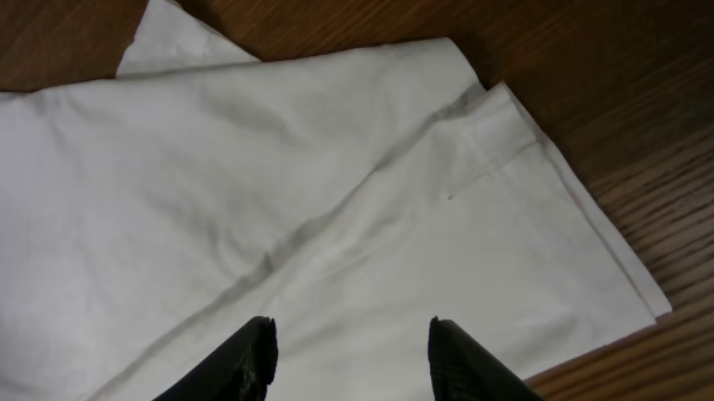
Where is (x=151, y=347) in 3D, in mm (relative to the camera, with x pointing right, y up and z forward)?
(-139, -100, 262)

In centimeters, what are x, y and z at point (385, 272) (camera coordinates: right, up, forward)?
(1.5, -4.0, 21.6)

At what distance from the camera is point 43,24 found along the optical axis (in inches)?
9.08

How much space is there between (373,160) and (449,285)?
0.257ft

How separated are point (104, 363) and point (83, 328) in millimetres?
29

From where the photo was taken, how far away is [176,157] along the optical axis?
0.752 feet

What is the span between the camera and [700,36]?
0.164m

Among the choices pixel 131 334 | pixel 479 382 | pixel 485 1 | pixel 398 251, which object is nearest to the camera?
pixel 479 382

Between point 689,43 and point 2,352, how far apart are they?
1.541 feet

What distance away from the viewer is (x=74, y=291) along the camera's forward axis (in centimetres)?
26.7

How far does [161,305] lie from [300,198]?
0.125 meters

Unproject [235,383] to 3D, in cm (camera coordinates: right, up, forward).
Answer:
(-2.2, -3.3, 6.9)

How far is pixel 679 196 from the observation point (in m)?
0.178

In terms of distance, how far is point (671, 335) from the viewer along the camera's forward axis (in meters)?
0.191

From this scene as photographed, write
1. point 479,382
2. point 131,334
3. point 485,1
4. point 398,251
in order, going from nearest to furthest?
point 479,382, point 485,1, point 398,251, point 131,334

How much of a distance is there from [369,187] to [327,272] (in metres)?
0.056

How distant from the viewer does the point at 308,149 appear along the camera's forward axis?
211mm

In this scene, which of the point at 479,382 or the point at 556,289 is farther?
the point at 556,289

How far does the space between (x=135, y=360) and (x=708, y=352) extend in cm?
33.3

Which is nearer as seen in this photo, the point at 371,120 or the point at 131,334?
the point at 371,120

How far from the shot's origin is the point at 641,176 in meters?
0.179

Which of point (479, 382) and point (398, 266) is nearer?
point (479, 382)

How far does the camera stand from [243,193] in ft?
0.737
